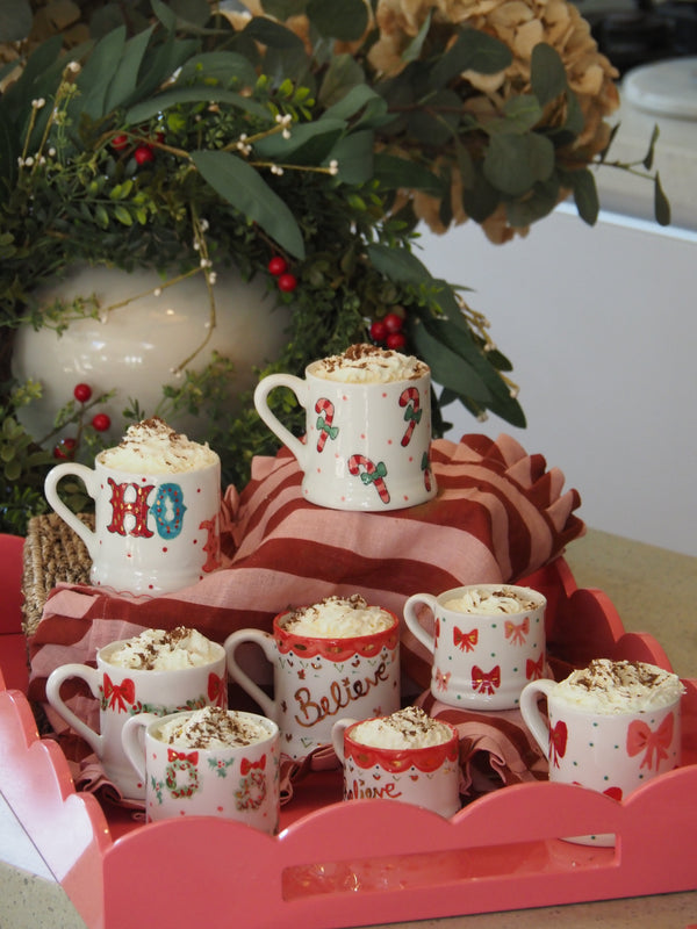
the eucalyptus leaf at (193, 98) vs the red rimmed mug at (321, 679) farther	The eucalyptus leaf
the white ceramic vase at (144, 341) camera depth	1.58m
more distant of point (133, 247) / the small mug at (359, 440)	Point (133, 247)
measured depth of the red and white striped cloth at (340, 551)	1.35m
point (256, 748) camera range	1.15m
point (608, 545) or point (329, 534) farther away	Point (608, 545)
